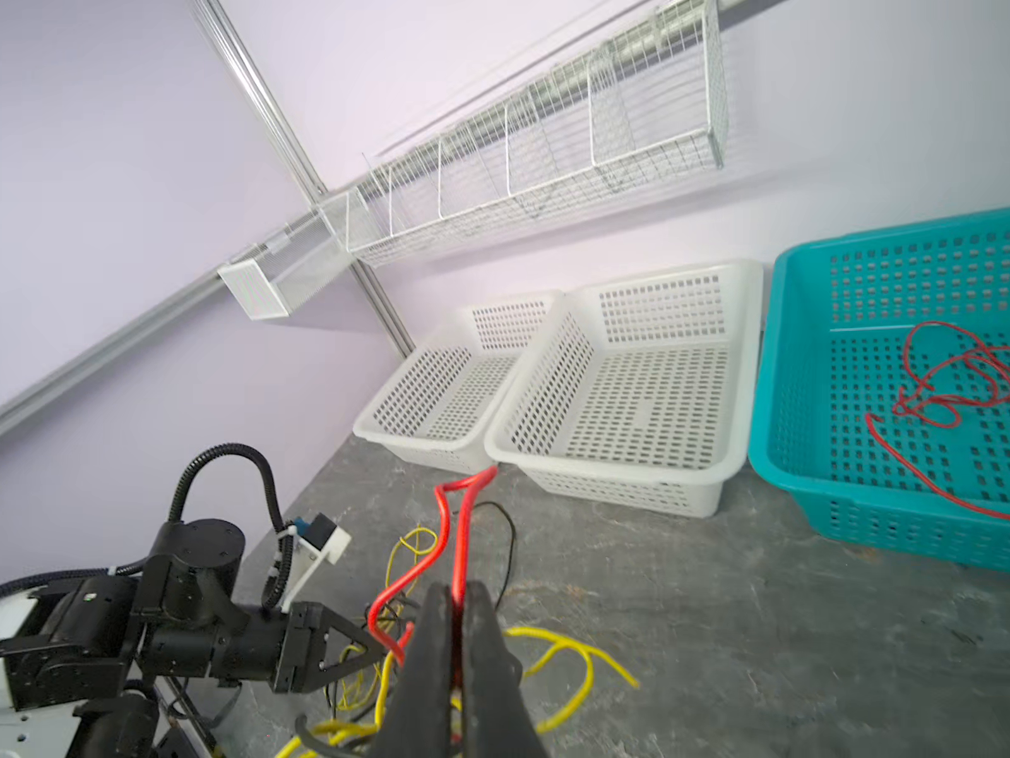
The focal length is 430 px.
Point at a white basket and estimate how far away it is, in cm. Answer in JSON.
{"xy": [620, 422], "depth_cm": 57.0}
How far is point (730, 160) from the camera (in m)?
0.531
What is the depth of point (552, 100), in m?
0.575
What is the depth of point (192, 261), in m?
0.757
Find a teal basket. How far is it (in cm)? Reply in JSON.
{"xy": [848, 496], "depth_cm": 28.8}
